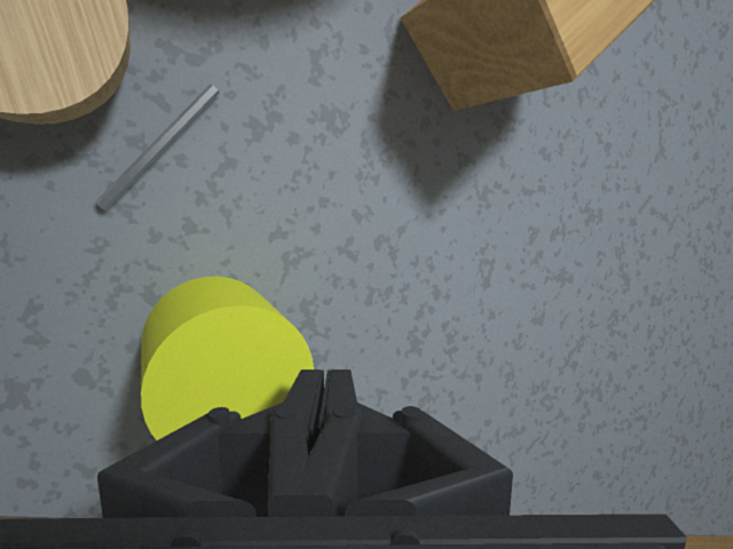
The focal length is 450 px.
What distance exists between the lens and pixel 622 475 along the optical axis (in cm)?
32.3

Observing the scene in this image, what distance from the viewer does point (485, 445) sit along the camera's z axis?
0.839 ft

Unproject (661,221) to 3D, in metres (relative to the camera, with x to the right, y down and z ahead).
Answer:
(0.191, -0.035, 0.291)

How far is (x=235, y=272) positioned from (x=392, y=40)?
0.117 meters

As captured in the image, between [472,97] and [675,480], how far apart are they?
1.161 ft

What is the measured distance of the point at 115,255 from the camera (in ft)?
0.518

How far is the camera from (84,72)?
0.415 ft

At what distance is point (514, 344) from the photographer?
0.252 meters

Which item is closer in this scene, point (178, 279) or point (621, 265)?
point (178, 279)

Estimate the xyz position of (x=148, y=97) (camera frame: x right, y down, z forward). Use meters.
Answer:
(-0.075, -0.061, 0.154)

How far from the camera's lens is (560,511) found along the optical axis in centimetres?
29.8

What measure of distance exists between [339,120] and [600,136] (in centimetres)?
15.9

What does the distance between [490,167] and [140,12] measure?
15.9 centimetres

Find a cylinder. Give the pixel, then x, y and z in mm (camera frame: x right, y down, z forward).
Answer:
(215, 353), at (-44, 23, 131)

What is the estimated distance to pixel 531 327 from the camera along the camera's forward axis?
0.839 ft

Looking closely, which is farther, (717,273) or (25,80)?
(717,273)

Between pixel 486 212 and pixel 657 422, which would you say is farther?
pixel 657 422

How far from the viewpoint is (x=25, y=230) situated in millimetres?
146

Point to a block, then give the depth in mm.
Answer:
[513,42], 155 mm
